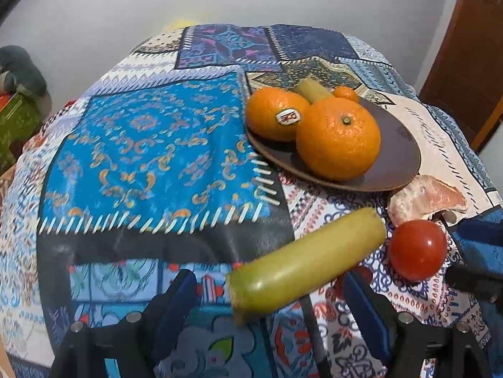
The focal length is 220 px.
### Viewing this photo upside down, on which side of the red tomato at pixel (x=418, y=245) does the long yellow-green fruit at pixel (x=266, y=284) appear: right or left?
right

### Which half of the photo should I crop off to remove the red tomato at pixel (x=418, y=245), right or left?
right

